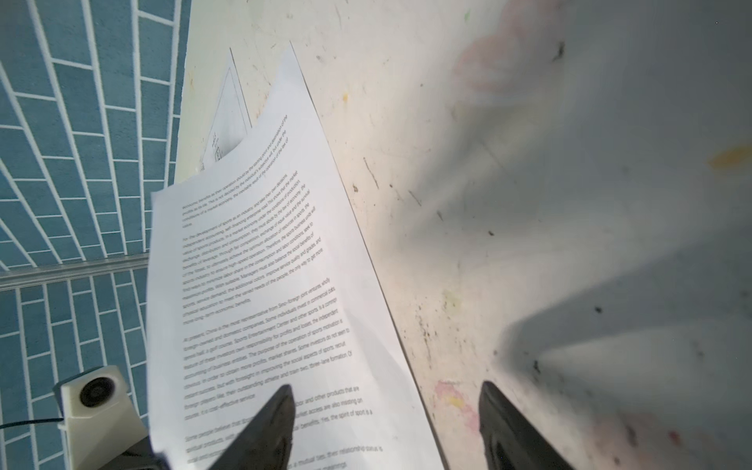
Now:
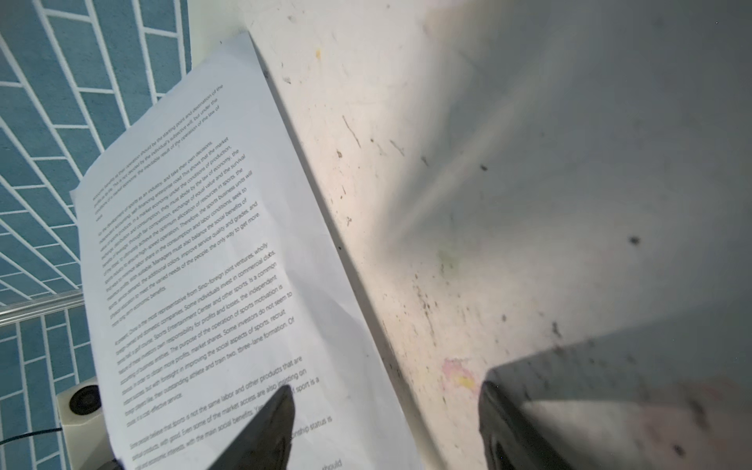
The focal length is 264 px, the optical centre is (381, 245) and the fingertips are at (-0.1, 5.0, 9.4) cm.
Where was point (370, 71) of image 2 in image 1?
[397, 129]
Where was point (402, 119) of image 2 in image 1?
[422, 176]
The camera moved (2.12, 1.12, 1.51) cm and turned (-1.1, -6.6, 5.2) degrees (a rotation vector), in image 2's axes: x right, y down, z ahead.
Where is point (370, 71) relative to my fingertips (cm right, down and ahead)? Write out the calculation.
Match in image 1: (397, 129)
Lens distortion: small
Corrected for the turn = (397, 129) rotated by (1.1, 6.6, -5.2) degrees = (417, 119)
Shift in y = 119 - 71 = 48 px
Pixels from centre = 119 - 245 = -126 px
Depth = (focal length * move down - pixels from centre * move ahead) / shift = (264 * 1.12 - (-126) * 1.51) / 48 = (295.68 - (-190.26)) / 48 = 485.94 / 48 = 10.1 cm
Right of the camera ≈ -0.4 cm
Down from the camera ≈ -6.3 cm
From the fingertips = (right, down, depth) - fingertips = (-0.4, -6.3, 10.1) - (-0.1, 5.0, 9.4) = (-0.3, -11.3, 0.7) cm
Between the fingers? no
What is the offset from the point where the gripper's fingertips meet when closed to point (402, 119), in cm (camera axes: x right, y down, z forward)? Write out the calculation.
Match in image 1: (422, 176)
Lens distortion: small
Corrected for the turn = (422, 176) rotated by (1.1, 6.6, -5.2) degrees = (447, 164)
Shift in x = 447 - 402 = 45 px
Pixels from centre = 447 - 381 = 66 px
Depth = (focal length * move right - pixels from centre * move ahead) / shift = (264 * 2.12 - 66 * 1.51) / 45 = (559.68 - 99.66) / 45 = 460.02 / 45 = 10.2 cm
Right of the camera ≈ 0.8 cm
Down from the camera ≈ -4.6 cm
From the fingertips = (right, down, depth) - fingertips = (0.8, -4.6, 10.2) - (-0.1, 5.0, 9.4) = (0.9, -9.6, 0.8) cm
Between the fingers? no
